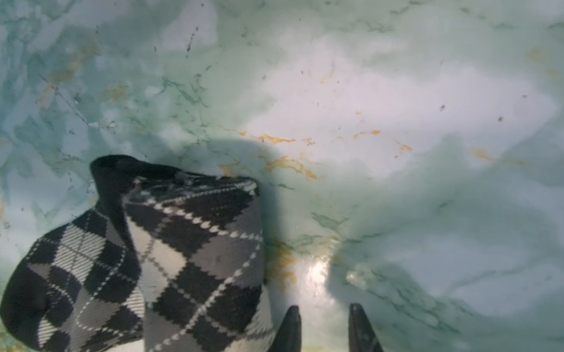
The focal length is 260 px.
pixel column 483, row 140 vs pixel column 236, row 9 closest: pixel column 483, row 140
pixel column 412, row 289 vs pixel column 73, row 292 closest: pixel column 412, row 289
pixel column 377, row 176 vs pixel column 45, row 185 closest: pixel column 377, row 176
